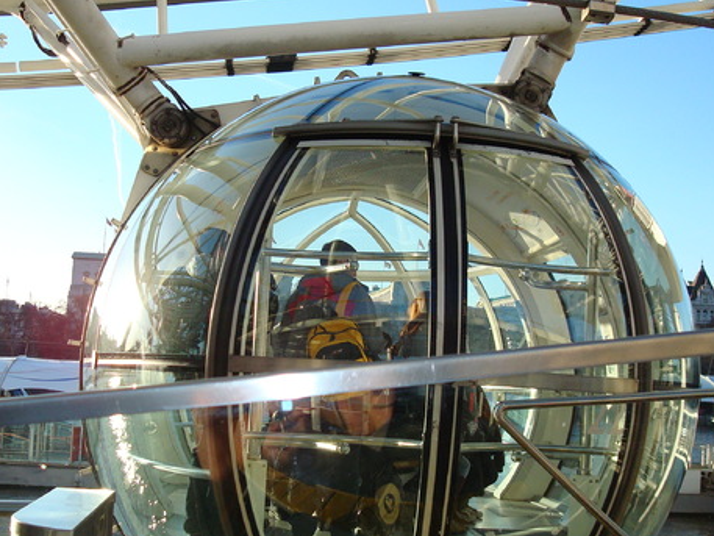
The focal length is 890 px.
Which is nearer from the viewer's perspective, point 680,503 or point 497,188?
point 497,188

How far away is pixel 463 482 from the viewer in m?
3.21

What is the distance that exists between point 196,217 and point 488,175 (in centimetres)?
122

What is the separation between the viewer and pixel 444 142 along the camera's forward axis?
11.8 ft

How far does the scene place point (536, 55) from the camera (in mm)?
6297

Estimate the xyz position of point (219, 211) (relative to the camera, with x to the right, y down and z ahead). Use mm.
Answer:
(-557, -227, 3649)

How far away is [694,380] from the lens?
388 centimetres

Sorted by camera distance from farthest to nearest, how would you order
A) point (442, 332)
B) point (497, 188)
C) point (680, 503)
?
point (680, 503), point (497, 188), point (442, 332)

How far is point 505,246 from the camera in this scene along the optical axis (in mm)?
3794

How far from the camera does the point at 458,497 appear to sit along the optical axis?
3.21 metres

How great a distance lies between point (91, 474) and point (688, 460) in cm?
270

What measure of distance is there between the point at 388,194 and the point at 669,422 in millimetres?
1500

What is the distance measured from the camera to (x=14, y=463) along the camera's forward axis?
25044 millimetres

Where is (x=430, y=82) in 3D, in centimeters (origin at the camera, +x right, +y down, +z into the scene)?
(34, -87, 424)

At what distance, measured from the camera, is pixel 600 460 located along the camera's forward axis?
3508mm

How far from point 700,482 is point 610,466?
2319cm

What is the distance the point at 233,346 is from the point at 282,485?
1.79 feet

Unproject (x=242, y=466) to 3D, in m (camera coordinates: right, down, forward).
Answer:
(-0.42, 0.73, 3.25)

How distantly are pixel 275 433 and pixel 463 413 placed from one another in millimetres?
687

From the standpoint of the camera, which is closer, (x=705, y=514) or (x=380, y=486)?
(x=380, y=486)

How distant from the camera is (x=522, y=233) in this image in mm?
3860

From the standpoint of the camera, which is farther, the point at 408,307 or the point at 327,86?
the point at 327,86

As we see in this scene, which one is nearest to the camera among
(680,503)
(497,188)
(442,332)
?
(442,332)
